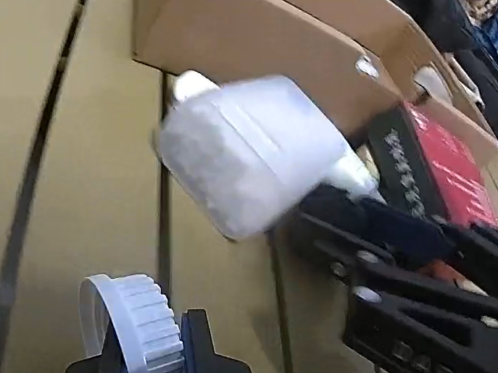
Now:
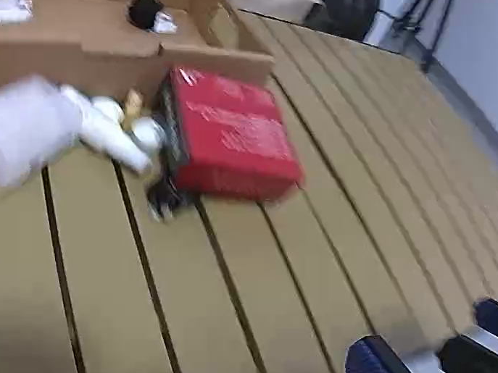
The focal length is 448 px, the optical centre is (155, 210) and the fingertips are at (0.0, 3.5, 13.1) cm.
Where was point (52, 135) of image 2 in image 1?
[312, 174]
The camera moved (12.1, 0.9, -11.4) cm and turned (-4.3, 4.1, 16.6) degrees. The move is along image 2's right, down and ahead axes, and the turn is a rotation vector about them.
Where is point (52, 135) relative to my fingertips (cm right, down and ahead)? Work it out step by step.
Match in image 1: (312, 174)
Lens distortion: small
Without the rotation = (312, 174) rotated by (4.3, -4.1, -16.6) degrees = (258, 103)
Shift in x = 258 - 52 = 206 px
Pixels from centre = 258 - 155 = 103 px
Depth = (focal length * move right - pixels from centre * move ahead) / shift = (448 * 12.1 - 103 * (-11.4)) / 206 = (5420.8 - (-1174.2)) / 206 = 6595 / 206 = 32.0 cm
Right of the camera: about -7.6 cm
Down from the camera: about -5.5 cm
From the fingertips = (right, down, depth) - fingertips = (-7.6, -5.5, 32.0) - (0.0, 3.5, 13.1) = (-7.6, -9.0, 18.9) cm
Between the fingers? no
